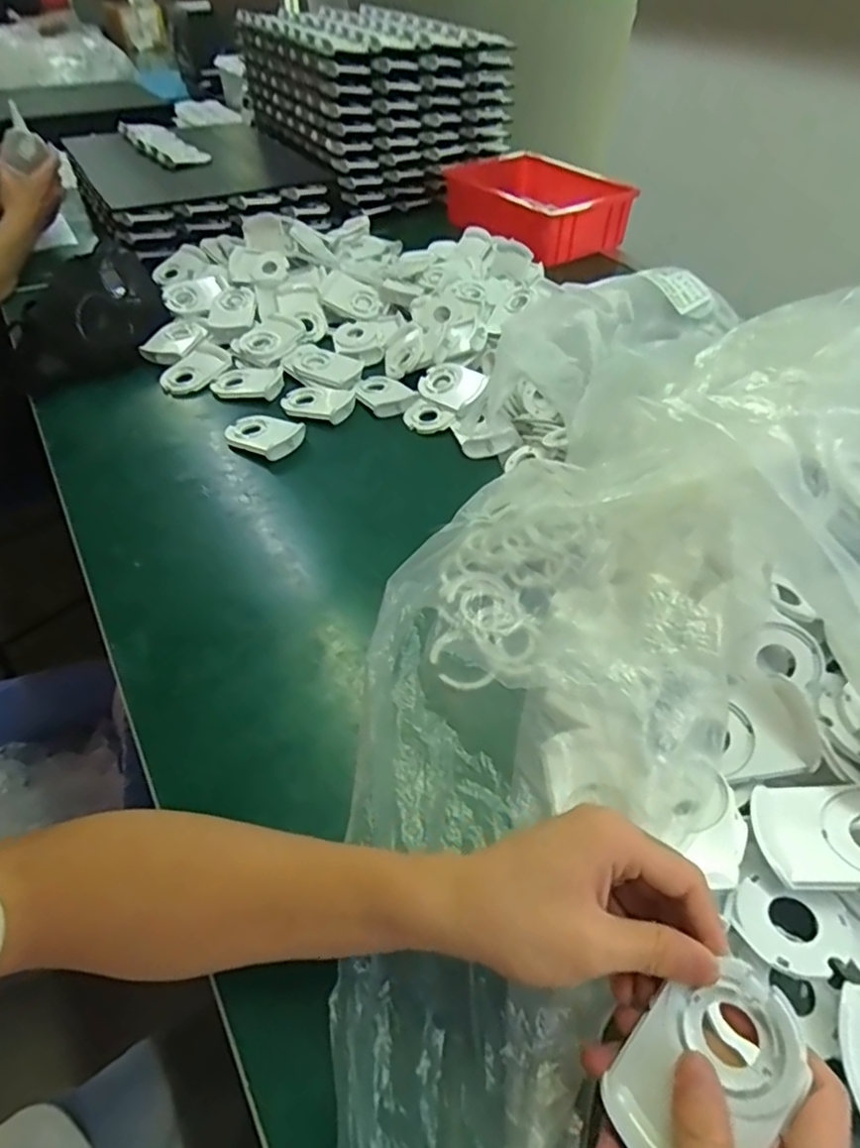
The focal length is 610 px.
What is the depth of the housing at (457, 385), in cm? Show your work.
Endpoints: (425, 374), (477, 397)
Actual size ~ 6.4 cm
Size in pixels = sqrt((477 - 425)**2 + (397 - 374)**2) = 57 px
Depth = focal length * actual size / size in pixels = 610 * 6.4 / 57 = 68.5 cm
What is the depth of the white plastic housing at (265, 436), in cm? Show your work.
Endpoints: (225, 429), (301, 445)
Actual size ~ 8.1 cm
Size in pixels = sqrt((301 - 225)**2 + (445 - 429)**2) = 78 px
Depth = focal length * actual size / size in pixels = 610 * 8.1 / 78 = 63.3 cm
